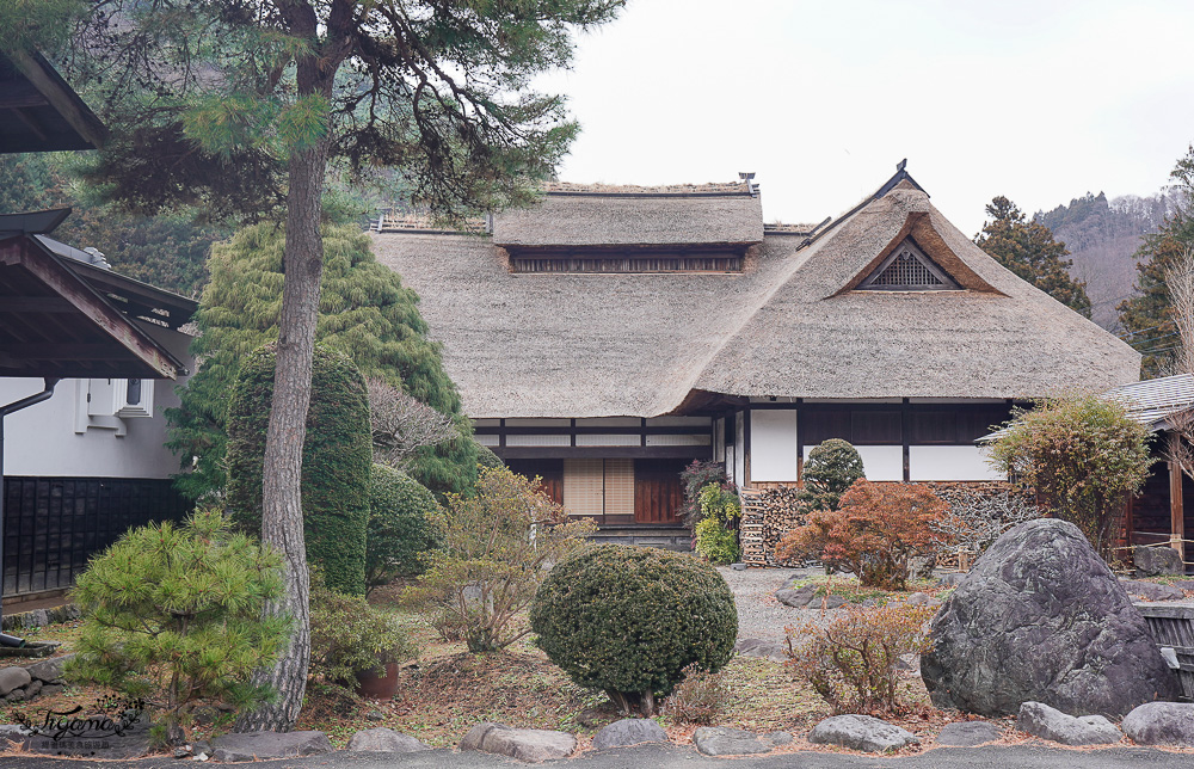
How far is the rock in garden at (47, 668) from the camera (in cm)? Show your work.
Endpoints: (25, 668), (73, 658)
Physical span ≈ 38.0 cm
Apparent span = √((73 − 25)² + (668 − 658)²) = 49 px
Focal length ≈ 910 px
Depth = focal length × physical span ÷ apparent span = 910 × 38.0 ÷ 49 = 705.7 cm
